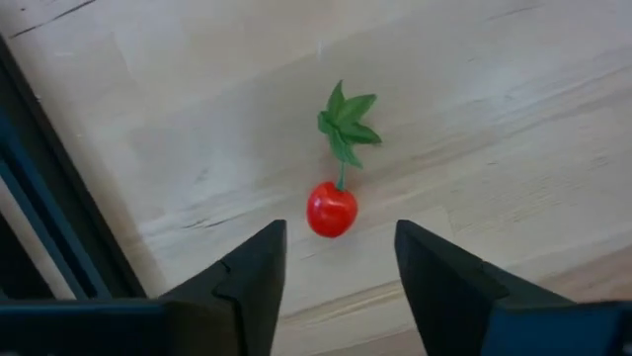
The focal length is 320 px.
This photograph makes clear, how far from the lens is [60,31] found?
14.9 cm

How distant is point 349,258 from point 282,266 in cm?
8.2

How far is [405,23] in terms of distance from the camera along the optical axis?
14.2 centimetres

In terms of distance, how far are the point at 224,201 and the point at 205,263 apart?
0.127 feet

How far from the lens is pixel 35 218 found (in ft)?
0.524

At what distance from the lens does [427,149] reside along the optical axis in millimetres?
154

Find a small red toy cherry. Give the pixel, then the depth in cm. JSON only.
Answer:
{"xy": [331, 210], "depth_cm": 14.7}

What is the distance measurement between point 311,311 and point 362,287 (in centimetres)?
3.3

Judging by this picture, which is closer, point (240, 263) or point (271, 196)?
point (240, 263)

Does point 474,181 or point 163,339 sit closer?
point 163,339

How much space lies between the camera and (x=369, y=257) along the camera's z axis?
0.169 meters

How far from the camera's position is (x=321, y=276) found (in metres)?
0.174

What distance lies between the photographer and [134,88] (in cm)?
15.3

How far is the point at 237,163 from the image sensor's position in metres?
0.160

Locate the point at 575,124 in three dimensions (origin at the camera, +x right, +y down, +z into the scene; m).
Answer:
(0.120, -0.026, 0.147)

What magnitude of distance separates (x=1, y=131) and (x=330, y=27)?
6.37 inches

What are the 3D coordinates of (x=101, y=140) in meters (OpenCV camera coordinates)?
(-0.110, -0.020, 0.160)

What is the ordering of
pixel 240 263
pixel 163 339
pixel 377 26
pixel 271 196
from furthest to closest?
1. pixel 271 196
2. pixel 377 26
3. pixel 240 263
4. pixel 163 339
